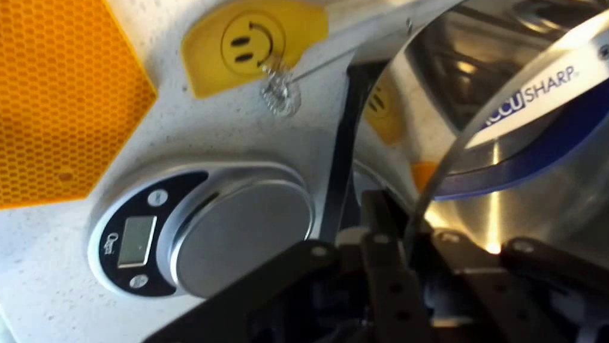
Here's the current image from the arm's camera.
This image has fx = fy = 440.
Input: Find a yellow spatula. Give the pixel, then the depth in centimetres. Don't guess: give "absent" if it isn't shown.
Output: <253, 41>, 32.0 cm
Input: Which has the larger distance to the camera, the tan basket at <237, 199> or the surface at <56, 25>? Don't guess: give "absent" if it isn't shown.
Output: absent
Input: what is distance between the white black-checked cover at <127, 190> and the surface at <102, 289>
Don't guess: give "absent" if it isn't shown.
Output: absent
